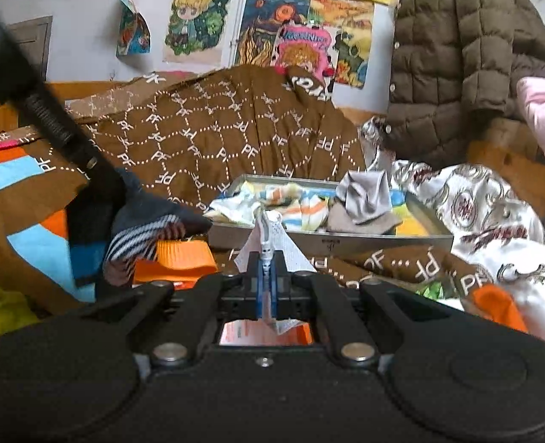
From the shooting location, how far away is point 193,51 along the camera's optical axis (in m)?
1.03

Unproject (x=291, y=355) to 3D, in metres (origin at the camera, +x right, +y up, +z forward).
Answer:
(0.004, -0.028, 0.062)

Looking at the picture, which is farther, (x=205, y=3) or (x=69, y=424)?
(x=205, y=3)

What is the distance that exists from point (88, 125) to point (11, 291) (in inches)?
17.86

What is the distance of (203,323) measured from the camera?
0.07m

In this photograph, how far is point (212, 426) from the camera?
0.04m

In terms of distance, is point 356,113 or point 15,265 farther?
point 356,113

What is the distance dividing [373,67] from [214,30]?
0.60m

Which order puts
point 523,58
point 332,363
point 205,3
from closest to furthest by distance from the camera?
point 332,363 → point 523,58 → point 205,3

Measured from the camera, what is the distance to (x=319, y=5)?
95.4cm

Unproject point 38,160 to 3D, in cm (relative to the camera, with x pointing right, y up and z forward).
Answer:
(-36.1, 8.6, 38.7)

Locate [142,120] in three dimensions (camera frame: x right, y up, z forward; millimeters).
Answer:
(-277, 210, 611)

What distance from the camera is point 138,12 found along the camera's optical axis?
0.97 meters

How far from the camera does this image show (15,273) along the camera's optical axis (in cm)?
24.7

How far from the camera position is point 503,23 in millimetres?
480

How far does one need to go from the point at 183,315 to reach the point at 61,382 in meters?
0.04

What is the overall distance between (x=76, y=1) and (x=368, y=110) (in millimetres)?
1359

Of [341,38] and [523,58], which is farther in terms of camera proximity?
[341,38]

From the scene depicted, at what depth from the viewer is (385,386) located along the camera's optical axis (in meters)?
0.05

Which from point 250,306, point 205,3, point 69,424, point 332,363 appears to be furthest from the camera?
point 205,3

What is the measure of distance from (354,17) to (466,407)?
4.048 feet

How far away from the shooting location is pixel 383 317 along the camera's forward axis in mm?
74

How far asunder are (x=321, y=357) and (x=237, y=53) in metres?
1.16
